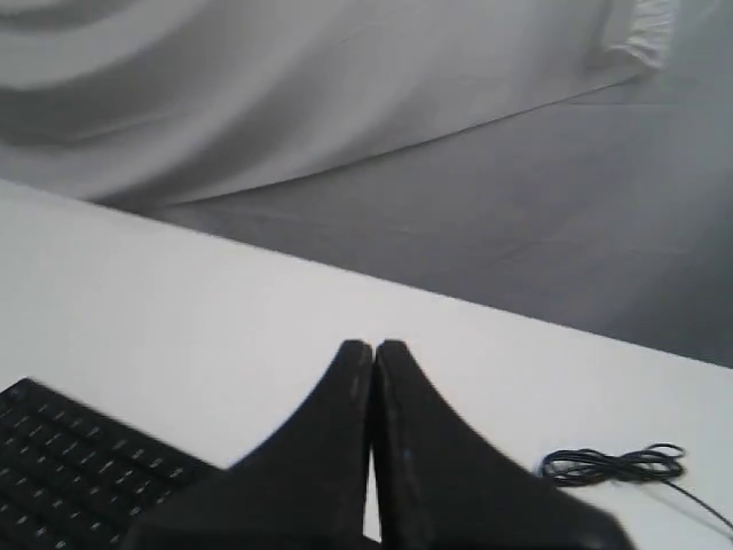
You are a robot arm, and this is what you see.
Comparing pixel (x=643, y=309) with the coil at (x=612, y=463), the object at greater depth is pixel (x=643, y=309).
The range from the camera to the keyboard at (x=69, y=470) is 41.1 centimeters.
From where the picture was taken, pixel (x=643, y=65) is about 93.2 centimeters away.
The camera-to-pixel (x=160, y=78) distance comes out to 113.4 centimeters.
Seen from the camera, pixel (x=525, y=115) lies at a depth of 103.8 centimeters.
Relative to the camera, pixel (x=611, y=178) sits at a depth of 102.3 centimeters.
